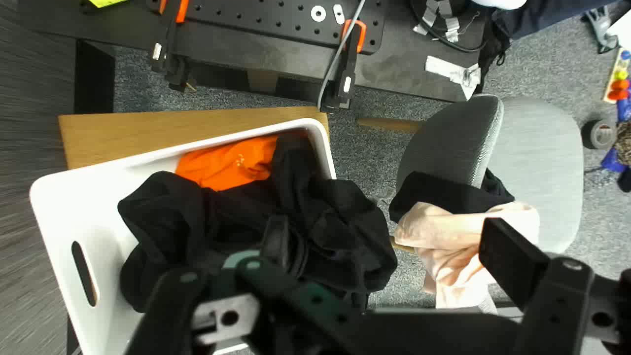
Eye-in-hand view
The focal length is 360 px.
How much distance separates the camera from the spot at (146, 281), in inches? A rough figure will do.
22 inches.
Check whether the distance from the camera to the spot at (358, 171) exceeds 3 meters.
Nope.
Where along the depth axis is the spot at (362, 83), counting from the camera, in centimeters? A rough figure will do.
50 centimeters.
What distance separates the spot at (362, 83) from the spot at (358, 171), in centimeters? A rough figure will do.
87 centimeters.
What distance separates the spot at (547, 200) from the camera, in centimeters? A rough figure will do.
95 centimeters.
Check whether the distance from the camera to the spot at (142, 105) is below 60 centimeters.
Nope.
